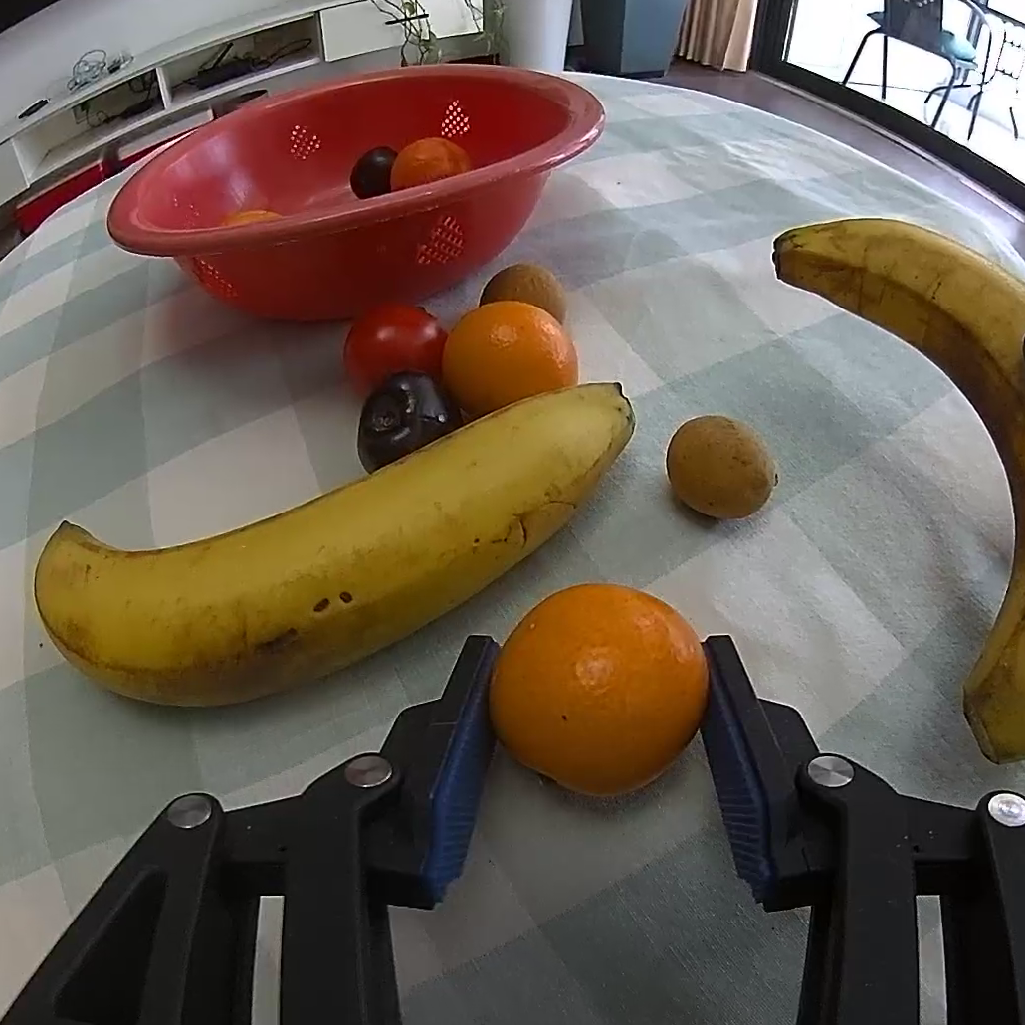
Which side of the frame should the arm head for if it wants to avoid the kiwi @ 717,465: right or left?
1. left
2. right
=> 1.
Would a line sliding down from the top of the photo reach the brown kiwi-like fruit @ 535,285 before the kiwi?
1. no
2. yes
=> 2.
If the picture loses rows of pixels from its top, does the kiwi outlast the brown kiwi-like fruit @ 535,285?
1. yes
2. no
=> 1.
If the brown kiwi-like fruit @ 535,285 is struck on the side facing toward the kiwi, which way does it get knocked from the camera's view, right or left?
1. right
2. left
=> 2.
